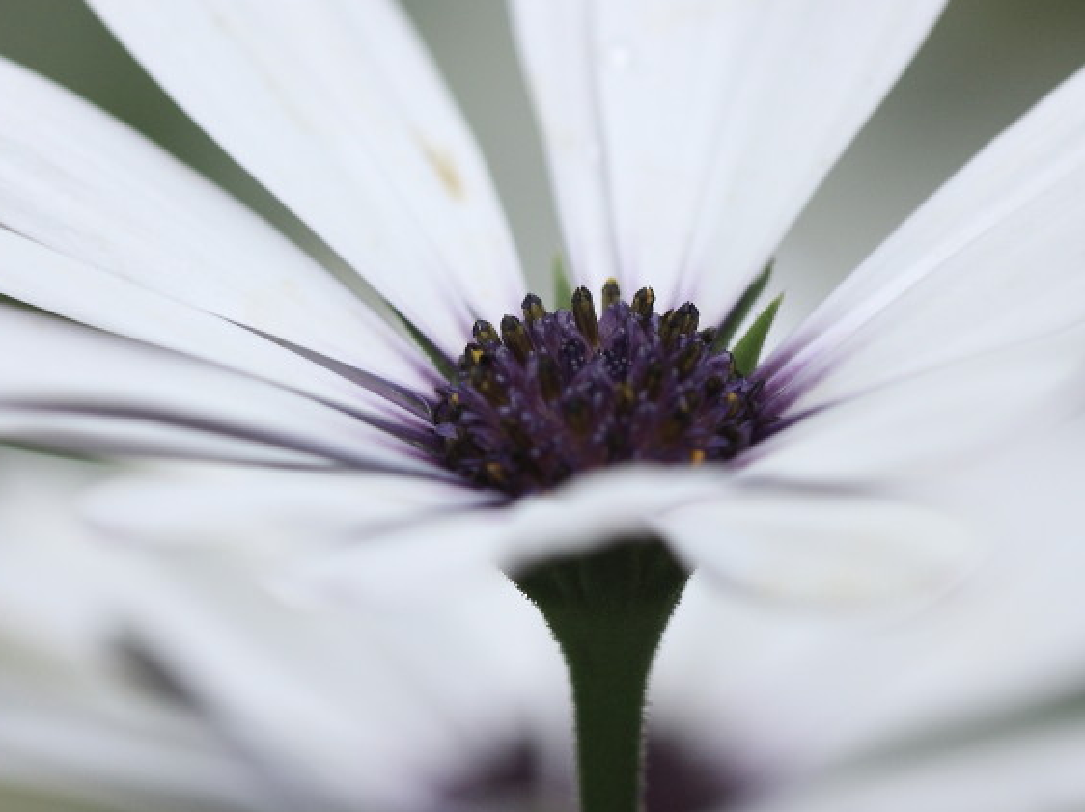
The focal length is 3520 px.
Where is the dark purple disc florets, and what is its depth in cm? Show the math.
Pixel: (591, 394)
Edges: (433, 413), (761, 380)
Size in the image = √((761 - 433)² + (413 - 380)²) = 330 px
Actual size ≈ 1.2 cm
Distance = focal length × actual size / size in the image = 3520 × 1.2 / 330 = 12.8 cm
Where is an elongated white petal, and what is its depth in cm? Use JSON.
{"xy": [1039, 593], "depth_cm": 15.9}
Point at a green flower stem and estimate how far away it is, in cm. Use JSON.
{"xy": [609, 735], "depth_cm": 10.9}
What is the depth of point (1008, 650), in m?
0.156
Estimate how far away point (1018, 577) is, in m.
0.160
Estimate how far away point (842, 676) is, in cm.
16.2
